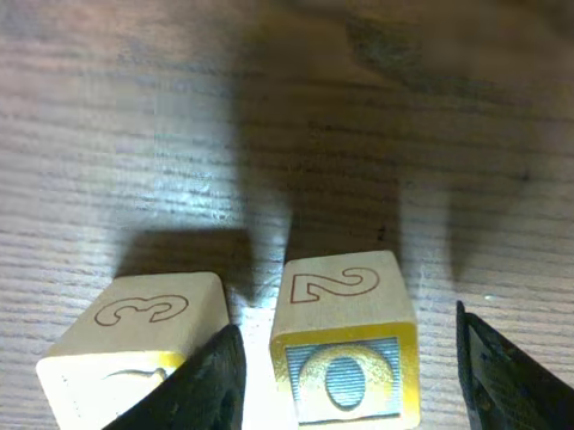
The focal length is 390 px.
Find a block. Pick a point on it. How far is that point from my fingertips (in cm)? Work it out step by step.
Where the fingertips would meet: pixel (341, 355), depth ≈ 9.5 cm
Block: pixel (343, 332), depth ≈ 7.5 cm
Ahead = object depth - fingertip depth = 7.5 - 9.5 = -2.0 cm
Right of the fingertips ≈ 0.1 cm
Down from the fingertips ≈ -1.2 cm
Total distance = √(ahead² + right² + down²) = √((-2.0)² + 0.1² + (-1.2)²) = 2.3 cm
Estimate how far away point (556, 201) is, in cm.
10.0
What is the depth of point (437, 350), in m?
0.115
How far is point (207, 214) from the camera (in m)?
0.097
